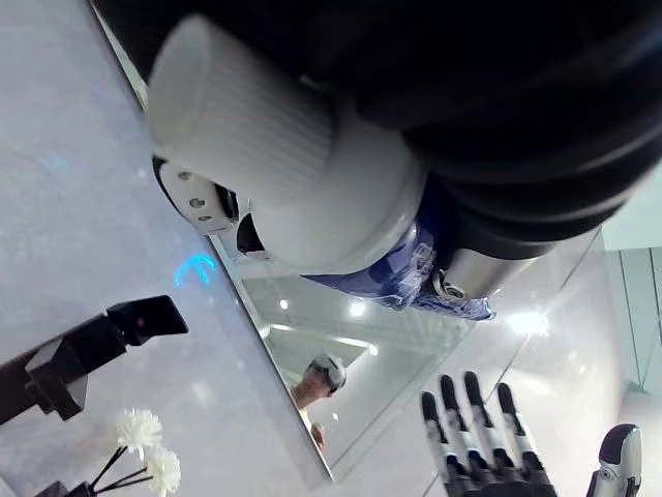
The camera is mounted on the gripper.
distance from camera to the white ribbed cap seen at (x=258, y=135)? Approximately 57 millimeters.
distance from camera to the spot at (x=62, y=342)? Approximately 235 millimeters.
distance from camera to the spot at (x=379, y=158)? Approximately 68 millimeters.
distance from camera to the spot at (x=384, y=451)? Approximately 551 millimeters.
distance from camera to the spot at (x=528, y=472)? Approximately 278 millimeters.
